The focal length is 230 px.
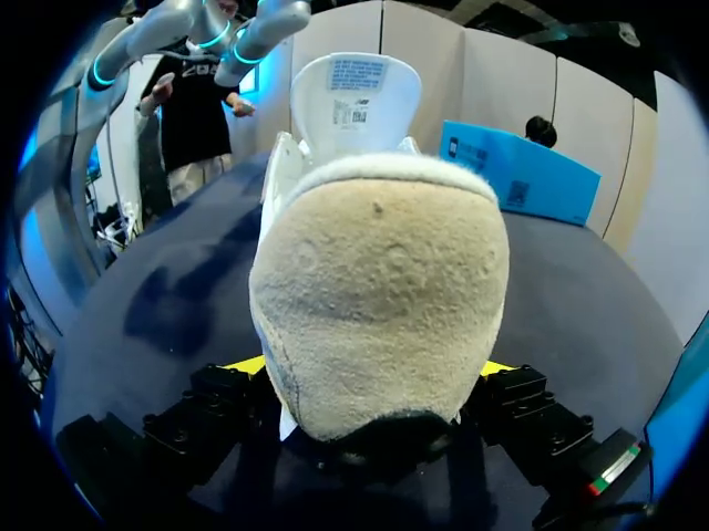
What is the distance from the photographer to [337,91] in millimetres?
105

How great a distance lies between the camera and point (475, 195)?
0.045 metres

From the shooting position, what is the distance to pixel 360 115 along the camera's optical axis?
116 millimetres

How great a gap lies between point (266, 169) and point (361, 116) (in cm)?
51.0

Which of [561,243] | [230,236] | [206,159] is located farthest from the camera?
[206,159]

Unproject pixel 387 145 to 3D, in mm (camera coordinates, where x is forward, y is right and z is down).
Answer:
(126, 11, -77)

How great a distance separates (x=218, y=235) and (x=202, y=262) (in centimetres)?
6.1

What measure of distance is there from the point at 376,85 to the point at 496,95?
1961 mm

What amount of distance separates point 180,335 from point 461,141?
622 millimetres

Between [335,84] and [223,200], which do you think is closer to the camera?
[335,84]

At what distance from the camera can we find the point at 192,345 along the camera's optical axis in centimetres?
12.9

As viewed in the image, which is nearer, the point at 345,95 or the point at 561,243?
the point at 345,95

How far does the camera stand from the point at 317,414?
0.162 ft

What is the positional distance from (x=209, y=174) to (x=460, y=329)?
3.964 feet

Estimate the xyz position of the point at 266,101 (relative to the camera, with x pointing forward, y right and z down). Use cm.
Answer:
(138.6, -84.1, -139.6)

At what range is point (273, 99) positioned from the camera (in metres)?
1.386

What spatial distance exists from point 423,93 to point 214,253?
172.7cm

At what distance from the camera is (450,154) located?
21.51 inches

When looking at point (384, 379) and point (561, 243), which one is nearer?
point (384, 379)

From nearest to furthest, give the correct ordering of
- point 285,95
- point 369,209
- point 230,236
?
point 369,209, point 230,236, point 285,95

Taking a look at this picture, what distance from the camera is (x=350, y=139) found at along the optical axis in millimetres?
123

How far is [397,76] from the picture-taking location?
3.99 inches

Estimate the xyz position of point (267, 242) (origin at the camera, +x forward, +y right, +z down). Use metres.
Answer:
(0.051, -0.024, -0.007)
